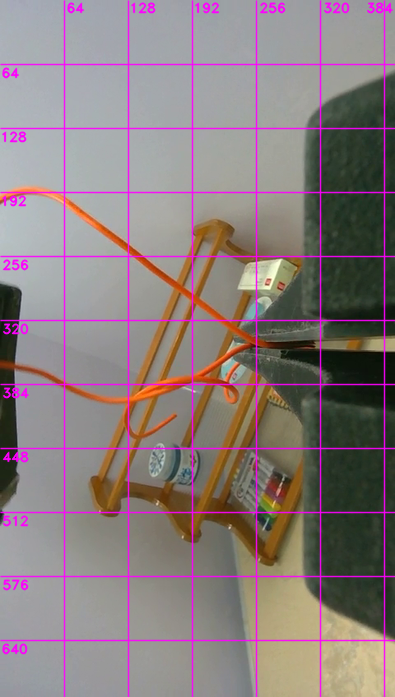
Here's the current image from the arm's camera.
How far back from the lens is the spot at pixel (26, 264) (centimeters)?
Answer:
roughly 67.2 cm
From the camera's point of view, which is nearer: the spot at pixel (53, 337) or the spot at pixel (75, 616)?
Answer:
the spot at pixel (75, 616)
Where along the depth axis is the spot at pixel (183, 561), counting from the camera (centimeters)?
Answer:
roughly 66.8 cm
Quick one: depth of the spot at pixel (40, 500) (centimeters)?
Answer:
roughly 59.6 cm
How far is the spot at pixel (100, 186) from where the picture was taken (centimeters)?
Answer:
roughly 58.2 cm
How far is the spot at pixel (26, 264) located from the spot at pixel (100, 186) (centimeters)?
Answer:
roughly 21.7 cm
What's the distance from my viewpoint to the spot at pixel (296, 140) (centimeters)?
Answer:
roughly 56.1 cm
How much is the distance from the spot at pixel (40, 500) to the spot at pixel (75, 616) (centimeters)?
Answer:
roughly 17.8 cm
